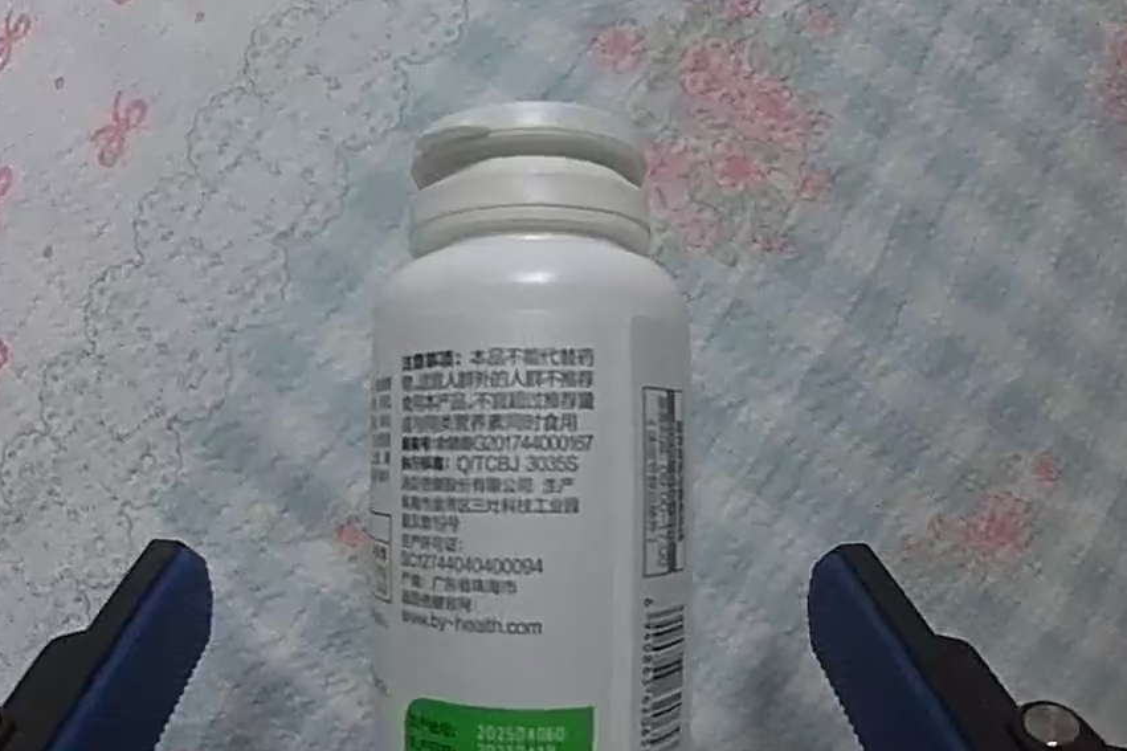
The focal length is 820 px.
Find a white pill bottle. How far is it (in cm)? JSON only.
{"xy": [535, 356], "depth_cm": 10.5}
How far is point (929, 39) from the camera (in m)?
0.15
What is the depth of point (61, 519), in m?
0.15
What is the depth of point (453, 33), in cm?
15.6
